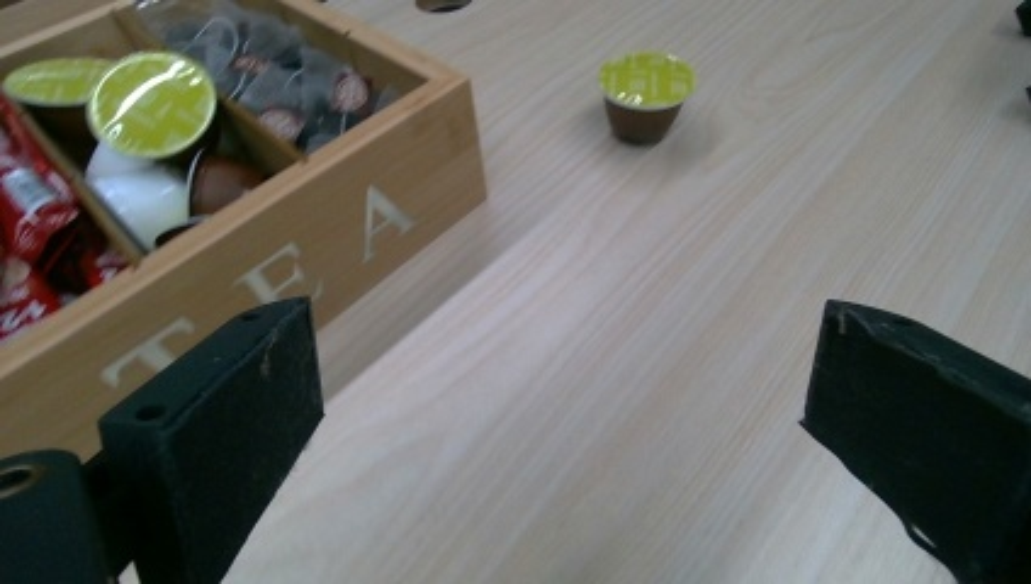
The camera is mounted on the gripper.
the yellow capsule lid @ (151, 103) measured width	5.5 centimeters
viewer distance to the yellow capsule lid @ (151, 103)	23.4 centimeters
